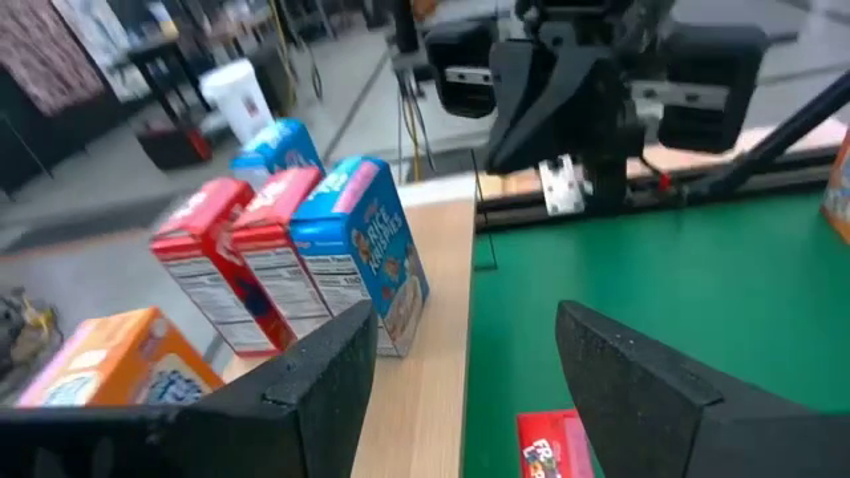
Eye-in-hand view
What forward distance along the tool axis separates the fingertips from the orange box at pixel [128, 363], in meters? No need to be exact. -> 0.07 m.
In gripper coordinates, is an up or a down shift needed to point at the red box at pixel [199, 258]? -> Down.
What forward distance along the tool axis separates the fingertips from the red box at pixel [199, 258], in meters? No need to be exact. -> 0.16 m.
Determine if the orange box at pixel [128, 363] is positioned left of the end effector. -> Yes.
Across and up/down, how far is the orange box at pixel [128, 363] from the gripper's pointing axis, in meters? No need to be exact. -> Left: 0.15 m; down: 0.06 m.
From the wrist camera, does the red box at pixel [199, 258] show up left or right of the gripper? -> Left.
